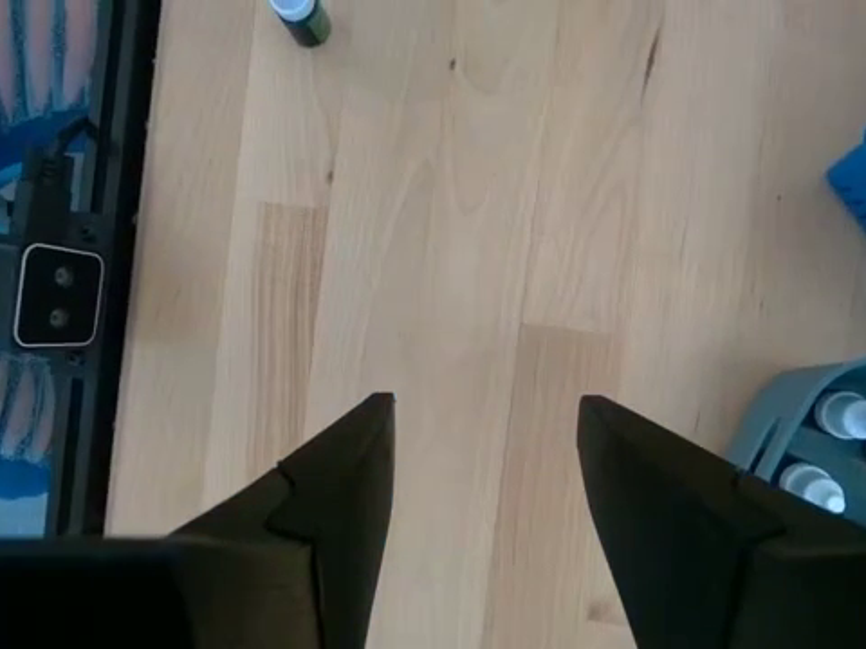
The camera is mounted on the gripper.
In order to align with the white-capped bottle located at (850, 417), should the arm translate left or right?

That's right.

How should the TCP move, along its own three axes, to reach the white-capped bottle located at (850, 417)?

Go 14.1 cm to the right, 5.3 cm down and 9.2 cm forward.

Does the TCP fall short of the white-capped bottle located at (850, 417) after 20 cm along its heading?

no

